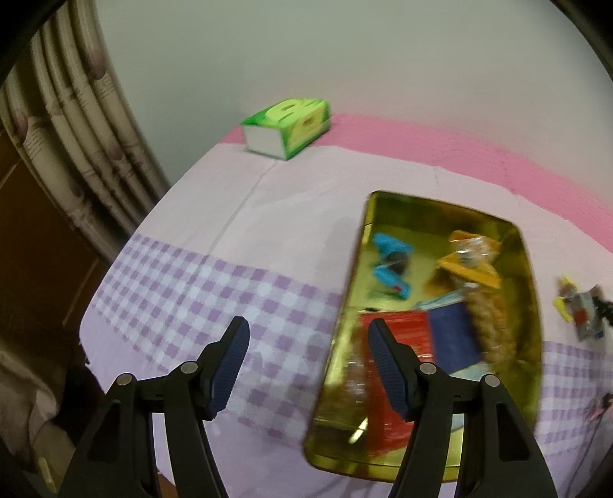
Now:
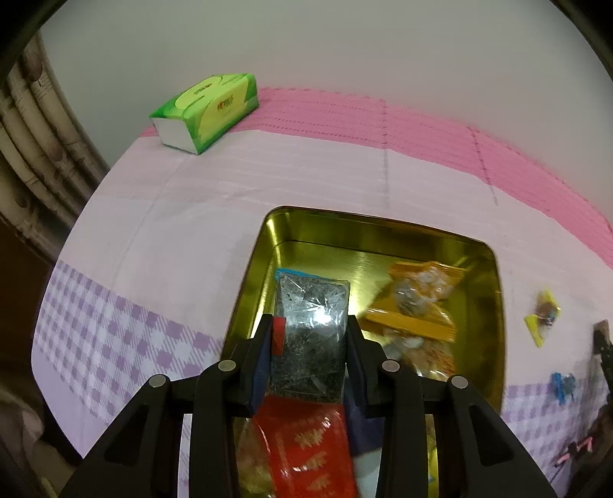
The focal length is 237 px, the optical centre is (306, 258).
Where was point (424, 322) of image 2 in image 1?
[477, 272]
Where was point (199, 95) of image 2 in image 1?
[288, 112]
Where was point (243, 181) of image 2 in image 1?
[332, 181]
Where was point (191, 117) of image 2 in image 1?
[285, 127]
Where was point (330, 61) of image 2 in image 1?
[387, 93]
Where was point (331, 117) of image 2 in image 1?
[391, 140]
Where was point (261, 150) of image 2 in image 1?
[342, 161]
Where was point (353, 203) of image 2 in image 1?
hidden
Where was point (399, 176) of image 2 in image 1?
[448, 185]
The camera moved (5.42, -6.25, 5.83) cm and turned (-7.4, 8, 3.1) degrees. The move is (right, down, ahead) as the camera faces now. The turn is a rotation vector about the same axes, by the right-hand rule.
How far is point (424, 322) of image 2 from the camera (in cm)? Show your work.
In image 1: (477, 272)
Lens distortion: too large to triangulate
Depth by eye ≈ 14.2 cm
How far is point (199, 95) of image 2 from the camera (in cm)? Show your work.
In image 1: (288, 112)
Lens distortion: too large to triangulate
Depth by eye ≈ 23.5 cm
